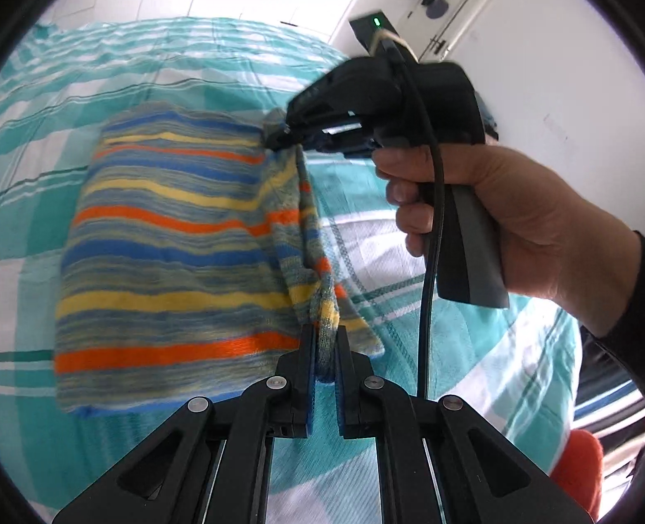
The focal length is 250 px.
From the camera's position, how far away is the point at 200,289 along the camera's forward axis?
12.3cm

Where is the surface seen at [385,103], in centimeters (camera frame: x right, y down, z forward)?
(2.7, -6.8, 9.2)

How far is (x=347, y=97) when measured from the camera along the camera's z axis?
0.307ft

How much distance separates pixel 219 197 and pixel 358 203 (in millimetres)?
130

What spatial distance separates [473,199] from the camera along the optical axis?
0.106 m

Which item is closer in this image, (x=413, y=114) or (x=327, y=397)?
(x=413, y=114)

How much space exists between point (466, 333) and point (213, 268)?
0.698 ft

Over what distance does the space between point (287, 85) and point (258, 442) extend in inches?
17.96

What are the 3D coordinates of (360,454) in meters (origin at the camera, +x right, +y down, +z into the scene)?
(0.022, 0.108, 0.113)

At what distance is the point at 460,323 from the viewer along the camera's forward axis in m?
0.203

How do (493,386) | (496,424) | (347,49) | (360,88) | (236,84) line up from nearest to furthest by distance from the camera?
(360,88)
(496,424)
(493,386)
(236,84)
(347,49)

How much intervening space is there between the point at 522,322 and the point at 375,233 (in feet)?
0.821

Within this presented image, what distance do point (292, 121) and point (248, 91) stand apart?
26.6cm

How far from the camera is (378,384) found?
0.074 m

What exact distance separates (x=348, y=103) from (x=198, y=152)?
0.138 meters

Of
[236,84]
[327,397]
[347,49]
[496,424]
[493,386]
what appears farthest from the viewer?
[347,49]

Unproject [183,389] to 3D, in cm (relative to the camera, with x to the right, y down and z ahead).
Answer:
(-6.2, 5.6, 9.1)

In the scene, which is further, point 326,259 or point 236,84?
point 236,84

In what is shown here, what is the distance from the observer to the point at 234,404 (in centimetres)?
6.8

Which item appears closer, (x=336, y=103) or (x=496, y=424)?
(x=336, y=103)

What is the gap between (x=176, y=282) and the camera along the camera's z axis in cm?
11.7

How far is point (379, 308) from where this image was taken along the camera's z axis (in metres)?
0.180

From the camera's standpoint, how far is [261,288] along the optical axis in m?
0.140
